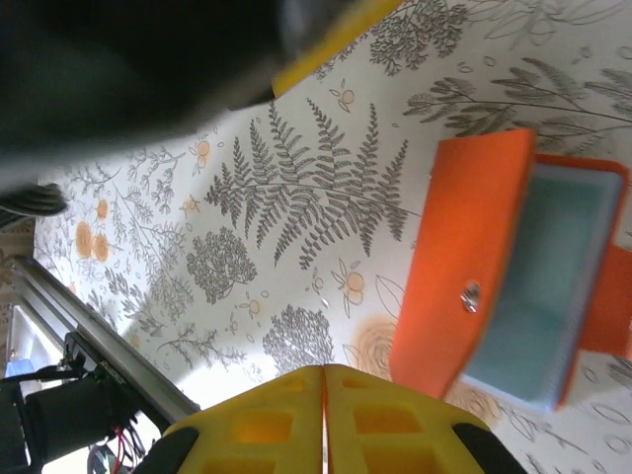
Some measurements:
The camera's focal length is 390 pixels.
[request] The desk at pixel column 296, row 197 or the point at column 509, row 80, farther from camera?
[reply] desk at pixel column 296, row 197
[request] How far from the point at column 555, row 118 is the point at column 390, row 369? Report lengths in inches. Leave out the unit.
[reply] 5.0
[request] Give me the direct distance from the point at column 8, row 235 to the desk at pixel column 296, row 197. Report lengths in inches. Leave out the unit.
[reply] 20.5
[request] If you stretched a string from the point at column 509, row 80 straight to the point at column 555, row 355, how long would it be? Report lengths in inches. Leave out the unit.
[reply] 4.4
